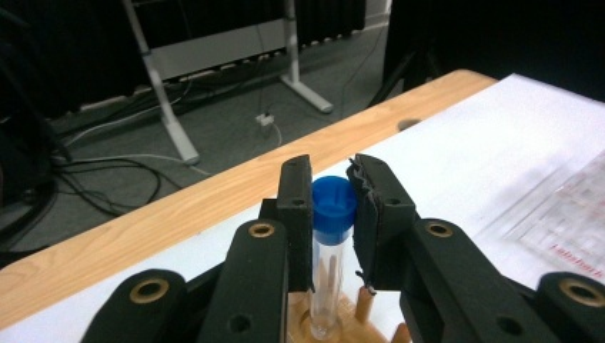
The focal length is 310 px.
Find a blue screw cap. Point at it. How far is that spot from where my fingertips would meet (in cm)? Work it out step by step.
Where the fingertips would meet: at (330, 189), depth: about 11.2 cm
Blue screw cap: at (334, 200), depth: about 9.1 cm
Forward = object depth - fingertip depth = 9.1 - 11.2 = -2.1 cm
Right of the fingertips: about -0.1 cm
Down from the fingertips: about 0.2 cm
Distance = sqrt(forward^2 + right^2 + down^2) = sqrt((-2.1)^2 + (-0.1)^2 + 0.2^2) = 2.1 cm
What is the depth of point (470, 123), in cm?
44.8
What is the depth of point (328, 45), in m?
2.359
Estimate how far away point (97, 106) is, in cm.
181.1
